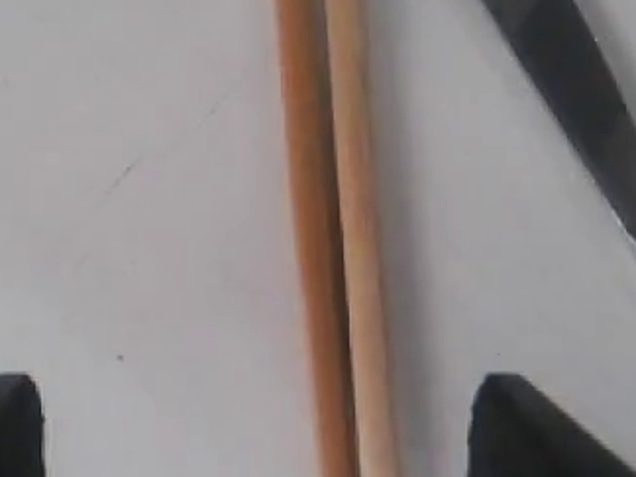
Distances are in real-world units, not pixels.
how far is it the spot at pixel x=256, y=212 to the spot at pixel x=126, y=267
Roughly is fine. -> 0.03 meters or so.
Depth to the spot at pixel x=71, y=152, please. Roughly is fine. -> About 0.19 meters from the camera.
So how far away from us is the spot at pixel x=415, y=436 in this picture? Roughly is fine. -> Roughly 0.19 meters.
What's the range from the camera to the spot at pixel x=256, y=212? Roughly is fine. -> I'd say 0.19 meters.
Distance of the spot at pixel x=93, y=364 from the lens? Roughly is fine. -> About 0.18 meters.
